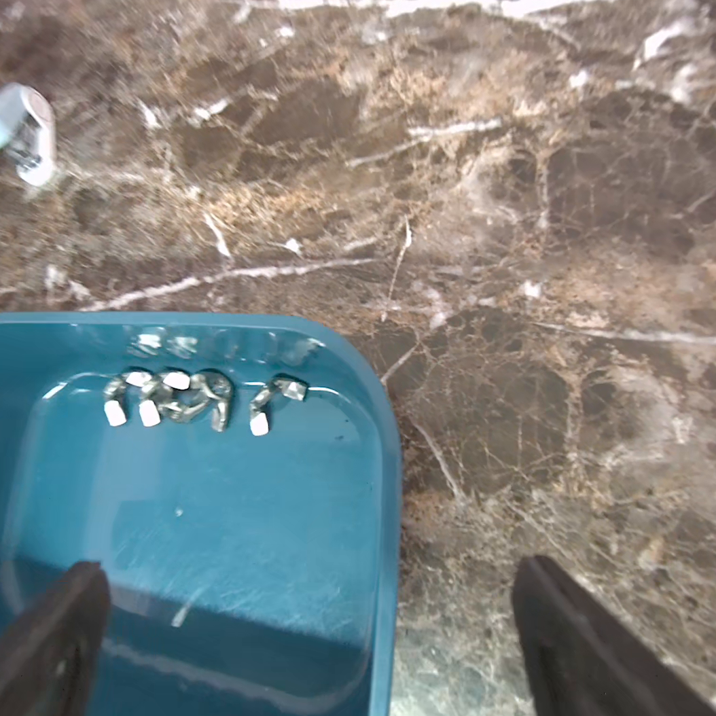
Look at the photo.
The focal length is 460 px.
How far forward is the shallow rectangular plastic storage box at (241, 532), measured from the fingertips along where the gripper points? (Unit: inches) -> 3.9 in
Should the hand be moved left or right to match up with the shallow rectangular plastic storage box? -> left
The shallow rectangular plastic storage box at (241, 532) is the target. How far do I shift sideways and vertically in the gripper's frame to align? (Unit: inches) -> left 1.2 in, down 3.9 in
